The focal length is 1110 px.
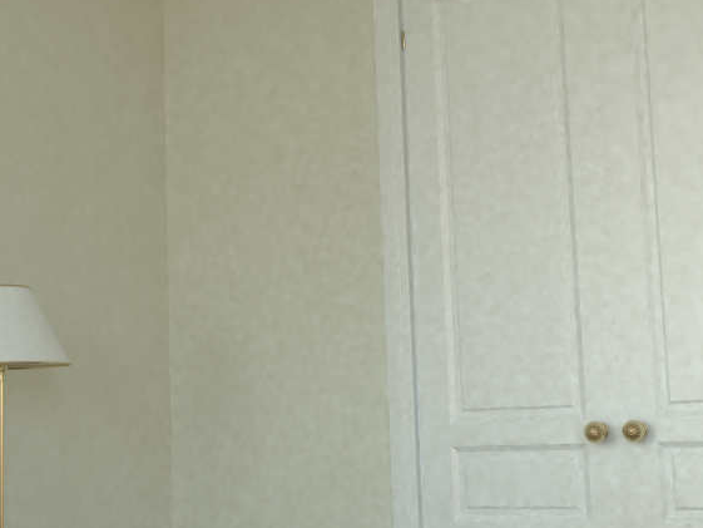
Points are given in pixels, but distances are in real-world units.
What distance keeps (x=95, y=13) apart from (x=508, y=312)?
6.19ft

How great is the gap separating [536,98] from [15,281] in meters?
1.83

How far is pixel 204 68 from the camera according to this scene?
4402 millimetres

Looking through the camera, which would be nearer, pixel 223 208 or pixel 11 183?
pixel 11 183

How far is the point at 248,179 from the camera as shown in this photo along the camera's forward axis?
425cm

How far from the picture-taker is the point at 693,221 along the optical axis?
11.2 ft

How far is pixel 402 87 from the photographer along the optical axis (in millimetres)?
3962

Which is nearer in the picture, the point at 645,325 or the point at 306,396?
the point at 645,325

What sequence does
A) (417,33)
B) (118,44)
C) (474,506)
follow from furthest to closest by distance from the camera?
(118,44)
(417,33)
(474,506)

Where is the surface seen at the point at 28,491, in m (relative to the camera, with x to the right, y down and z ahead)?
(-1.05, 0.74, 3.66)

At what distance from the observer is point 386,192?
393 cm

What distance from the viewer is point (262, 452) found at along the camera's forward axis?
4105 mm

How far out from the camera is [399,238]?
389 centimetres

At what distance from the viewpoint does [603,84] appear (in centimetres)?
360

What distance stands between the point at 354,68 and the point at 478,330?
42.4 inches

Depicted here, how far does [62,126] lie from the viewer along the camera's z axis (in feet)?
13.0

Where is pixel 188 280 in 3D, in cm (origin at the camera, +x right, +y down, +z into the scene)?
(-63, 6, 435)

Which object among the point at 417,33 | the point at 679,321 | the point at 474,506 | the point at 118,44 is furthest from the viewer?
the point at 118,44

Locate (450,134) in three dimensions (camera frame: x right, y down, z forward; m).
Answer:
(0.35, -0.45, 3.87)

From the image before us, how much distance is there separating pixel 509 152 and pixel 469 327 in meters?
0.61

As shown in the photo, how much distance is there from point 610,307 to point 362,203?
0.99m

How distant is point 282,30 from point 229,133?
0.44 m

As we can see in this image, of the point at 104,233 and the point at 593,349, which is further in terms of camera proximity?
the point at 104,233
